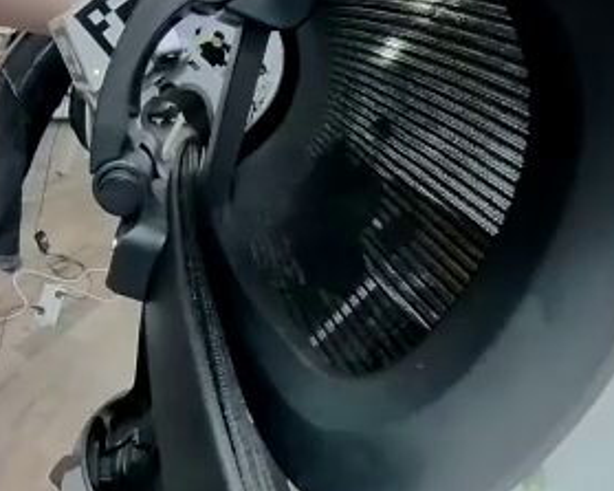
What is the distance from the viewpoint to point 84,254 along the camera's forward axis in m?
1.61

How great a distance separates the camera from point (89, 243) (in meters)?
1.72

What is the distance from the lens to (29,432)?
70.6cm

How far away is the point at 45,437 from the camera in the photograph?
2.385 ft

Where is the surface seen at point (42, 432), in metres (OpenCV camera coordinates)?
(-0.845, 0.533, 0.735)

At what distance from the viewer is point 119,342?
4.119 ft

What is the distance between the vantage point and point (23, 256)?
131.4 centimetres

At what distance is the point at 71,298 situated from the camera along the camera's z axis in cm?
129.3

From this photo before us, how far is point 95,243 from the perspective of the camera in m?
1.75

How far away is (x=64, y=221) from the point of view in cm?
176.0
